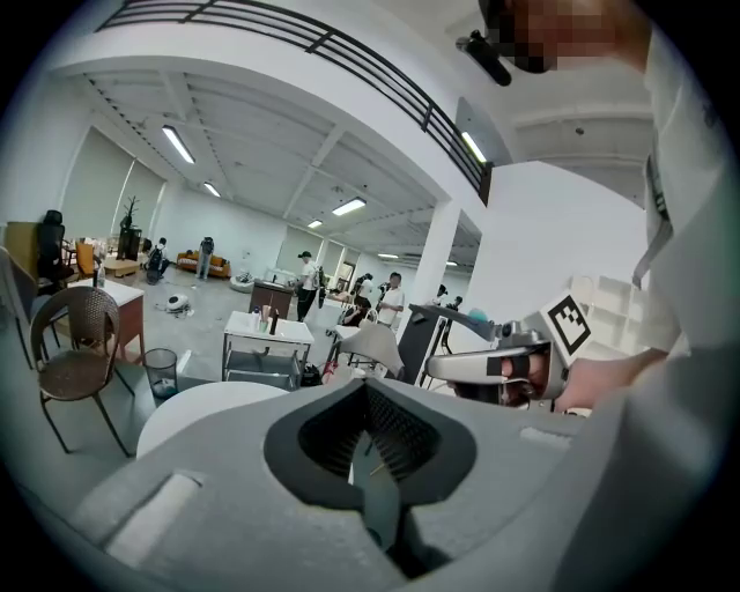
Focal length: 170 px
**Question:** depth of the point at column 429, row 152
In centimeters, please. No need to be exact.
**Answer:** 157 centimeters.

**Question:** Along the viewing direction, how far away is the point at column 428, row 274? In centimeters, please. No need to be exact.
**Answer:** 197 centimeters.

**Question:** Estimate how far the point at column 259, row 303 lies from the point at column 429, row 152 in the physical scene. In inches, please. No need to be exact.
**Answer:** 144 inches.

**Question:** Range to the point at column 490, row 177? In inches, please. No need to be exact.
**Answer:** 96 inches.

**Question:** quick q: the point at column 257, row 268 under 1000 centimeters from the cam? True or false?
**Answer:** True.

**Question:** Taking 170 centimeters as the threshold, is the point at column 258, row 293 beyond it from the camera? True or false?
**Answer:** True.

